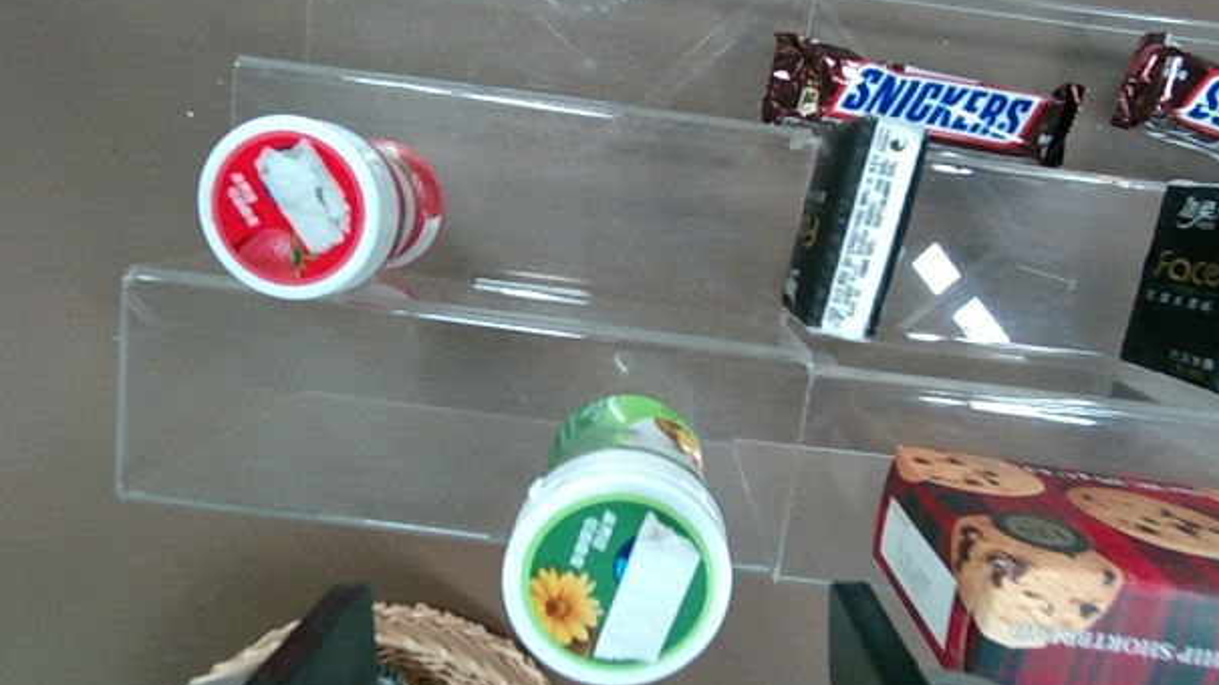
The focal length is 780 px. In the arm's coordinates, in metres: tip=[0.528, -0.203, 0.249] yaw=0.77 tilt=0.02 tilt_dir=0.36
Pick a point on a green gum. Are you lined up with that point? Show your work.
Green gum: at (619, 557)
Spot straight below the gripper: (610, 538)
Gap right in the picture: about 0.002 m
Gap up in the picture: about -0.005 m
Picture right, in the arm's axes = (cos(yaw), sin(yaw)) = (cos(0.77), sin(0.77)) = (0.718, 0.696)
Picture up, in the arm's axes = (-sin(yaw), cos(yaw)) = (-0.696, 0.718)
Move = gap right * picture right + gap up * picture up = 0.002 * (0.718, 0.696) + (-0.005) * (-0.696, 0.718) = (0.005, -0.002) m
New position = tip + move = (0.528, -0.203) + (0.005, -0.002) = (0.533, -0.205) m
Length of the move = sqrt(0.005^2 + (-0.002)^2) = 0.005 m
Lined up (within 0.02 m)? 0.005 < 0.02, so yes
